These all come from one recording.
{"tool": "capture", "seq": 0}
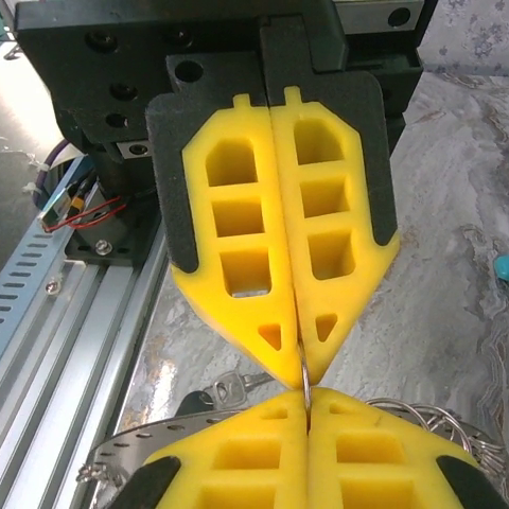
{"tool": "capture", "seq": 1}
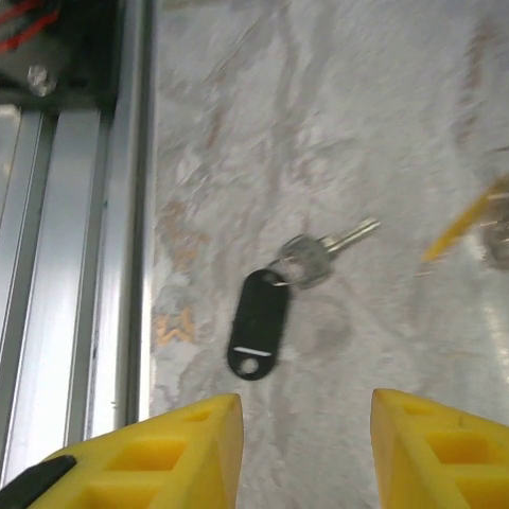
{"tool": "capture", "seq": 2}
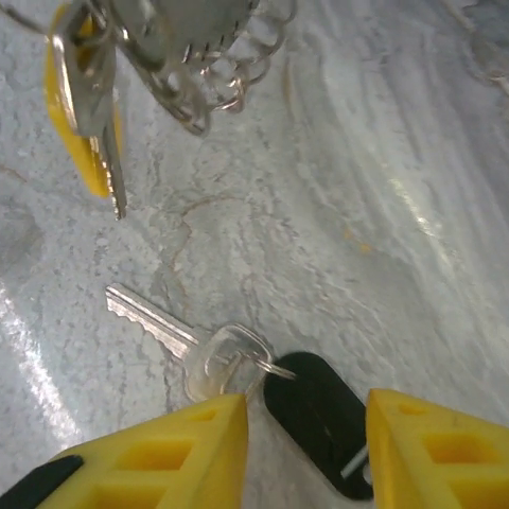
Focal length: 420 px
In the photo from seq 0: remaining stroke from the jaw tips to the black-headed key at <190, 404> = 139 millimeters.
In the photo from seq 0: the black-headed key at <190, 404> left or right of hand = Left.
